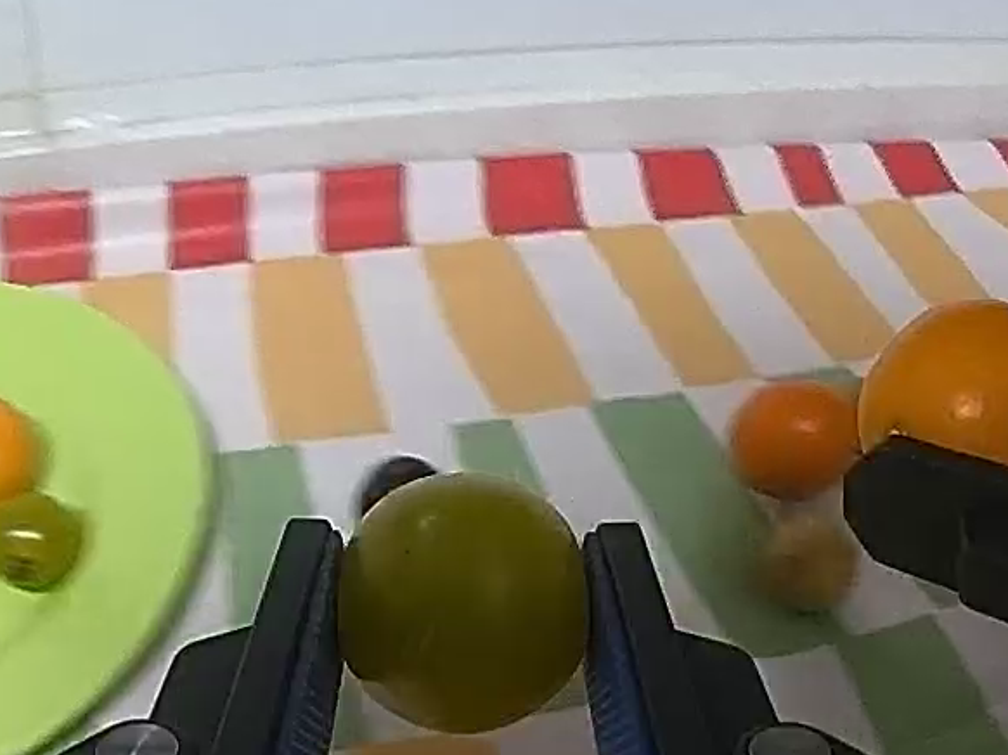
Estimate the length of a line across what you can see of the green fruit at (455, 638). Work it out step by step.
True size ~ 2.9 cm
Edge pixels: (436, 731), (491, 475)
Size in pixels = sqrt((491 - 436)**2 + (731 - 475)**2) = 262 px
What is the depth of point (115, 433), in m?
0.32
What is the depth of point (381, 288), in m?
0.41
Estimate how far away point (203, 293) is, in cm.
40.6
